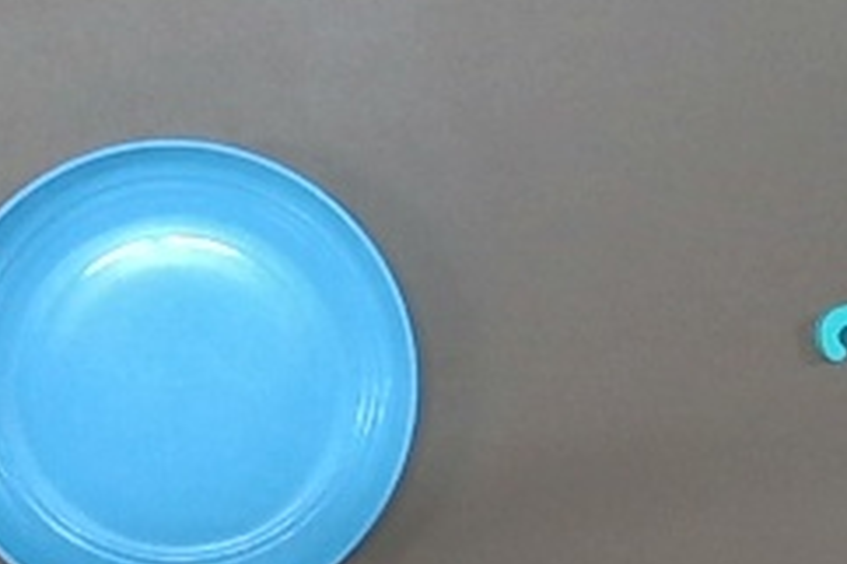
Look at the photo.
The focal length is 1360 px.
Operator: the depth at the blue plate, in mm?
Robot: 568
Operator: Check whether the width of the blue plate is under 100 mm.
Robot: No.
